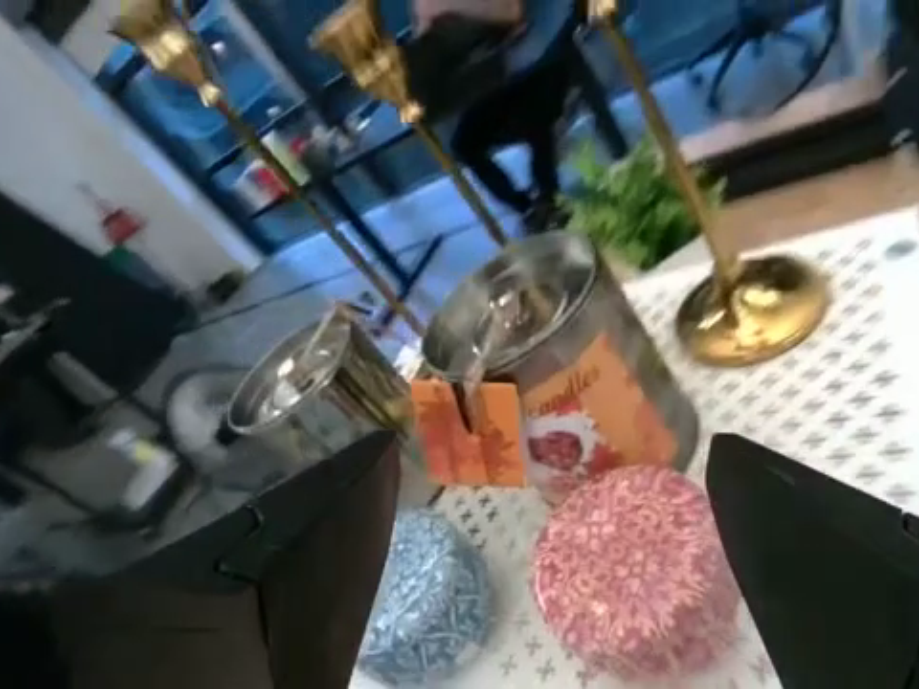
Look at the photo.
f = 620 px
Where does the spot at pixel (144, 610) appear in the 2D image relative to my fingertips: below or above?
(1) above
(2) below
(2)
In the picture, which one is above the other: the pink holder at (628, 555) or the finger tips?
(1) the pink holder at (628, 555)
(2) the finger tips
(2)
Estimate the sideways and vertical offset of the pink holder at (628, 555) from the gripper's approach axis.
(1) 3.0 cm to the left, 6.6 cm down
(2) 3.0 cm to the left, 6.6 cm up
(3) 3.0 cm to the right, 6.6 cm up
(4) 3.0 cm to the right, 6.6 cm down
(4)
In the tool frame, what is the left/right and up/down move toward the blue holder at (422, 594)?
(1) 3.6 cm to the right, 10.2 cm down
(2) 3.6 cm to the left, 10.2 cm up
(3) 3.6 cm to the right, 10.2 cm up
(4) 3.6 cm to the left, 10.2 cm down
(4)
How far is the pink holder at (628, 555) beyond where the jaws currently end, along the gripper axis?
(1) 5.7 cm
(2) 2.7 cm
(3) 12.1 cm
(1)
